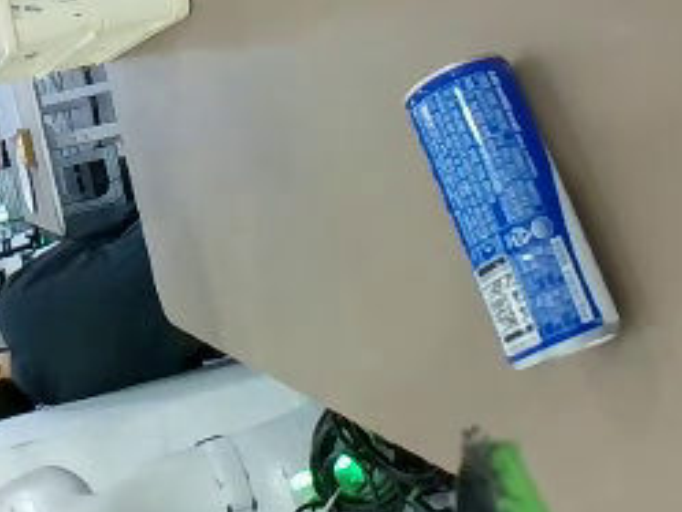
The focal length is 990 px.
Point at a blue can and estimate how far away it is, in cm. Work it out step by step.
Pixel: (540, 277)
Edge pixels: (455, 67), (568, 352)
Apparent size = sqrt((568 - 455)^2 + (352 - 67)^2) = 307 px
True size ≈ 13.1 cm
Distance = focal length * true size / apparent size = 990 * 13.1 / 307 = 42.2 cm
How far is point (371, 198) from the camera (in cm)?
62.2
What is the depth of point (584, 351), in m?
0.44
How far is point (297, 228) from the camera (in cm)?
75.4
